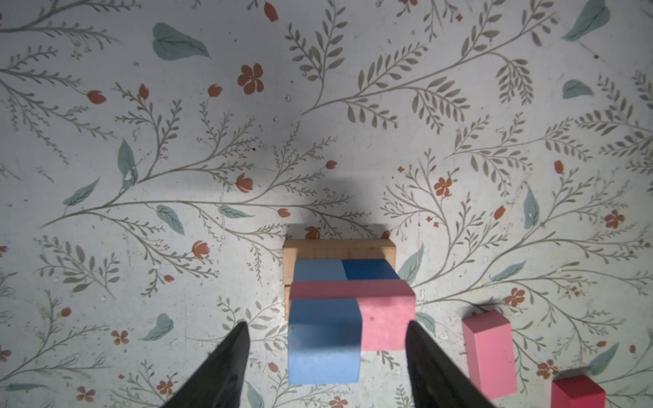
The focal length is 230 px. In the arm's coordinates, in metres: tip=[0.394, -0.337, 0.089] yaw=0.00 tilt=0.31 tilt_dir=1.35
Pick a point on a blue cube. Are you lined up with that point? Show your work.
Blue cube: at (325, 322)
Spot straight below the gripper: (325, 336)
Gap right in the image ≈ 0.000 m
Gap up in the image ≈ 0.008 m
Image right, in the arm's axes = (cos(yaw), sin(yaw)) = (cos(0.00), sin(0.00)) = (1.000, 0.000)
Image up, in the arm's axes = (-sin(yaw), cos(yaw)) = (0.000, 1.000)
Move = gap right × image right + gap up × image up = 0.000 × (1.000, 0.000) + 0.008 × (0.000, 1.000) = (0.000, 0.008) m
Target = tip + move = (0.394, -0.337) + (0.000, 0.008) = (0.394, -0.329) m
Distance to move = √(0.000² + 0.008²) = 0.008 m
Lined up (within 0.02 m)? 0.008 < 0.02, so yes
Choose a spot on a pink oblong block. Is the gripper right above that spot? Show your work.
Pink oblong block: at (386, 298)
Spot straight below the gripper: (325, 336)
Gap right in the image ≈ 0.030 m
Gap up in the image ≈ 0.008 m
Image right, in the arm's axes = (cos(yaw), sin(yaw)) = (cos(0.00), sin(0.00)) = (1.000, 0.000)
Image up, in the arm's axes = (-sin(yaw), cos(yaw)) = (0.000, 1.000)
Move = gap right × image right + gap up × image up = 0.030 × (1.000, 0.000) + 0.008 × (0.000, 1.000) = (0.030, 0.008) m
Target = tip + move = (0.394, -0.337) + (0.030, 0.008) = (0.424, -0.329) m
Distance to move = √(0.030² + 0.008²) = 0.031 m
Lined up (within 0.02 m)? 0.031 ≥ 0.02, so no
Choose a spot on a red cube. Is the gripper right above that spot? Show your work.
Red cube: at (574, 393)
Spot straight below the gripper: (325, 336)
Gap right in the image ≈ 0.211 m
Gap up in the image ≈ -0.108 m
Image right, in the arm's axes = (cos(yaw), sin(yaw)) = (cos(0.00), sin(0.00)) = (1.000, 0.000)
Image up, in the arm's axes = (-sin(yaw), cos(yaw)) = (0.000, 1.000)
Move = gap right × image right + gap up × image up = 0.211 × (1.000, 0.000) + (-0.108) × (0.000, 1.000) = (0.211, -0.108) m
Target = tip + move = (0.394, -0.337) + (0.211, -0.108) = (0.605, -0.445) m
Distance to move = √(0.211² + (-0.108)²) = 0.237 m
Lined up (within 0.02 m)? 0.237 ≥ 0.02, so no
